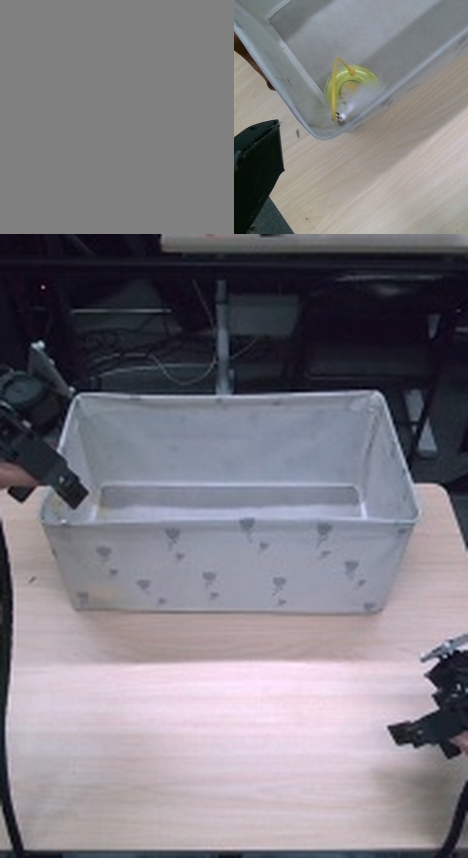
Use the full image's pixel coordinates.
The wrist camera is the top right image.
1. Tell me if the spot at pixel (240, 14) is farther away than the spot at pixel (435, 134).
nope
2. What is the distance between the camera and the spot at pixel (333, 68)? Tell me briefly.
Somewhere near 39.0 cm.
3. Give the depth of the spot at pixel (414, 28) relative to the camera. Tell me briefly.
Estimated at 37.1 cm.
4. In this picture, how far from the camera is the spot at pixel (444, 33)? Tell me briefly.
About 36.2 cm.
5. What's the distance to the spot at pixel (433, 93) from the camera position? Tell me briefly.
Its depth is about 36.5 cm.
